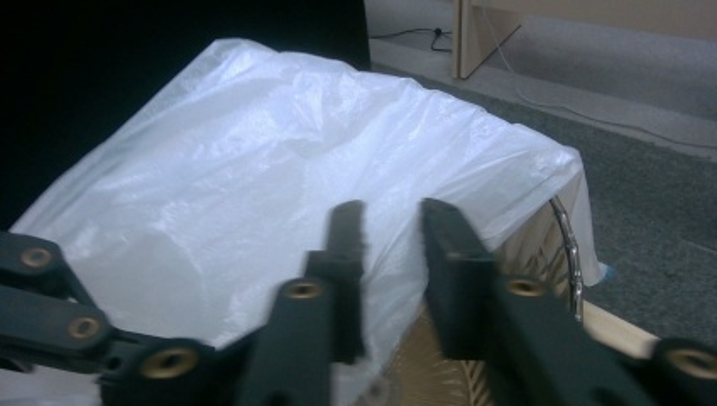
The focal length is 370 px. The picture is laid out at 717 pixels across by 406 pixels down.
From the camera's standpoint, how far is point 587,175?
1.206 m

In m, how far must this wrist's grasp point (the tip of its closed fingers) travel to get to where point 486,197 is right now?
0.042

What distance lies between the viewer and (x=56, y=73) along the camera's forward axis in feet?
3.005

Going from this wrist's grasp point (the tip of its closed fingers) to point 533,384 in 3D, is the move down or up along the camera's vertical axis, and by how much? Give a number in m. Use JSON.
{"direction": "down", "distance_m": 0.018}

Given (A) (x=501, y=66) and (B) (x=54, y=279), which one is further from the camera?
(A) (x=501, y=66)

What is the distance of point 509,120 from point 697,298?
2.642 feet

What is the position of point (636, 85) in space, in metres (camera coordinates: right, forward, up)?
(1.104, 1.438, 0.472)

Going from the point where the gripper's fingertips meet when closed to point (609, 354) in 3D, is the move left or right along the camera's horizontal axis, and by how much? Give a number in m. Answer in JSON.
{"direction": "right", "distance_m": 0.028}

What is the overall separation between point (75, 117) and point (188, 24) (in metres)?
0.402

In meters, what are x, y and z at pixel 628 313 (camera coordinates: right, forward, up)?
(0.687, 0.922, -0.276)

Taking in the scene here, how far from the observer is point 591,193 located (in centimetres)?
115.7

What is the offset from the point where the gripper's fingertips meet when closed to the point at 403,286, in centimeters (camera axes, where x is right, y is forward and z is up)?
(0.5, 0.1, -1.7)

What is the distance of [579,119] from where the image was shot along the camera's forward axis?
137.1 centimetres

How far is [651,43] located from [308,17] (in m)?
1.489

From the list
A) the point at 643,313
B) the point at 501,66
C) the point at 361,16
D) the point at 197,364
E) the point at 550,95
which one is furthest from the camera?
the point at 501,66

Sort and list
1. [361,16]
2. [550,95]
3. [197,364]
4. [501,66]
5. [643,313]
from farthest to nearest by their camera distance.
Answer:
[501,66] → [550,95] → [361,16] → [643,313] → [197,364]

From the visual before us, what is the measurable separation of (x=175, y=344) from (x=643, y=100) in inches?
69.89

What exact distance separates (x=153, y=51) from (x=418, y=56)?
4.027 feet

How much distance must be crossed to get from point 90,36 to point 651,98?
184.6 centimetres

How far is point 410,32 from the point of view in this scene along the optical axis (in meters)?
1.977

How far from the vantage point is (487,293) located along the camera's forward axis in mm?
75

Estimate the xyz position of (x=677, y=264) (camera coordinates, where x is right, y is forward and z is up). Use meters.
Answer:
(0.856, 0.974, -0.160)

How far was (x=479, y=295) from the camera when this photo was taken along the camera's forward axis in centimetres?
7.6

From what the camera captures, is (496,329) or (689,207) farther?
(689,207)

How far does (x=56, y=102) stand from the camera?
3.101 feet

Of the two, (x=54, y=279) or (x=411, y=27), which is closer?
(x=54, y=279)

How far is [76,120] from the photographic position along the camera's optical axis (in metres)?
0.994
